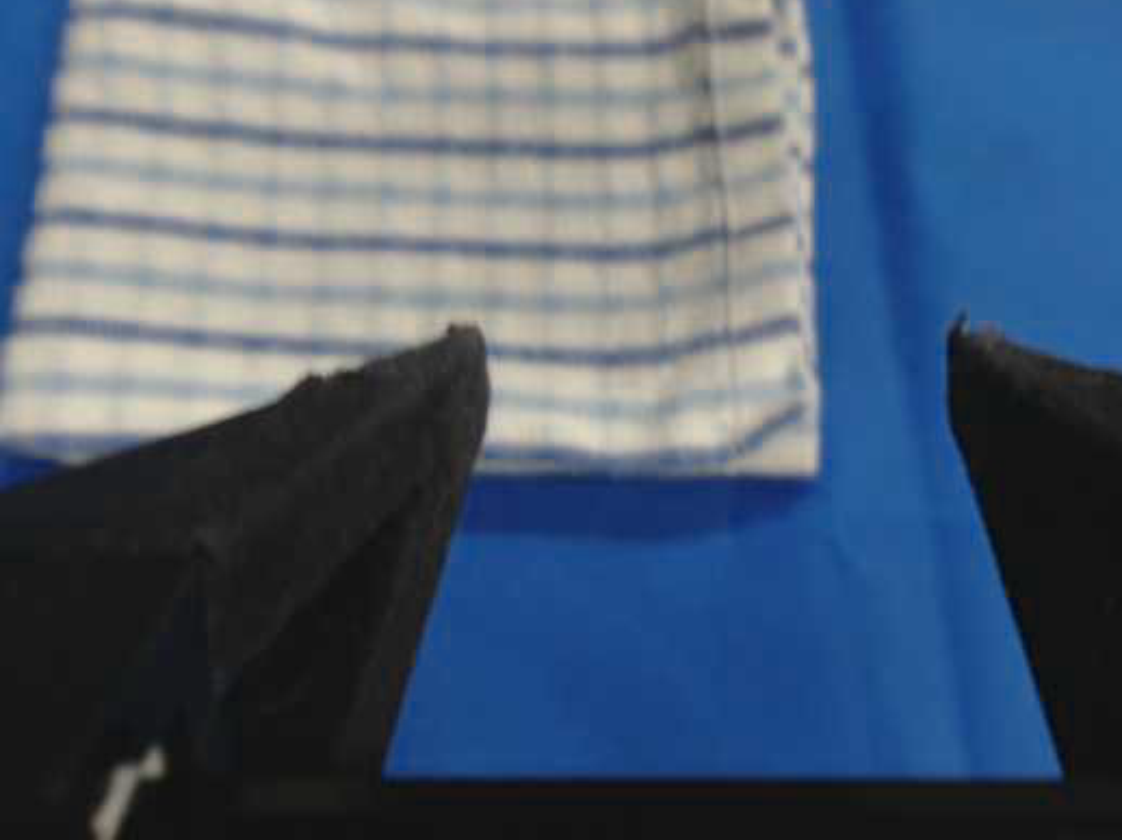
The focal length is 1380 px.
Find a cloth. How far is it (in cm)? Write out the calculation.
Position in the image: (334, 141)
Edges: (42, 178), (811, 198)
Size in pixels = √((811 - 42)² + (198 - 178)²) = 769 px
Real size ≈ 18.3 cm
Depth = focal length · real size / size in pixels = 1380 · 18.3 / 769 = 32.8 cm
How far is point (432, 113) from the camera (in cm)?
34.2
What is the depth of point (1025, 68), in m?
0.36
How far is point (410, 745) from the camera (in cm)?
28.6
